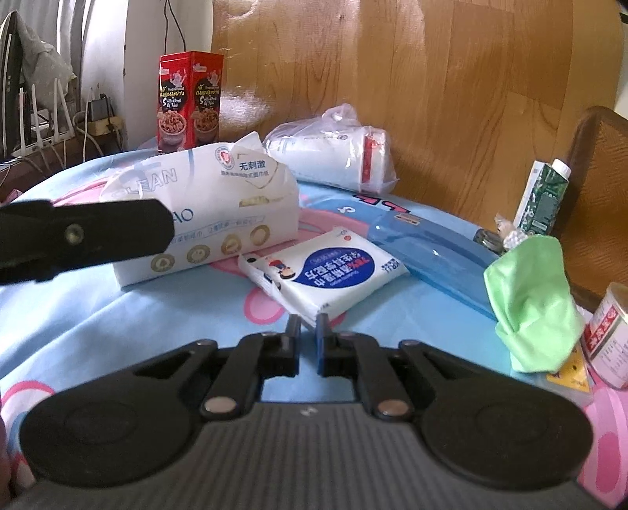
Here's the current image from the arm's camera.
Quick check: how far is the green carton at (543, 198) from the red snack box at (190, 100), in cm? around 51.6 centimeters
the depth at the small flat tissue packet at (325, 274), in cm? around 19.1 centimeters
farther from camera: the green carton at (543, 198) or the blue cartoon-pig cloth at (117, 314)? the green carton
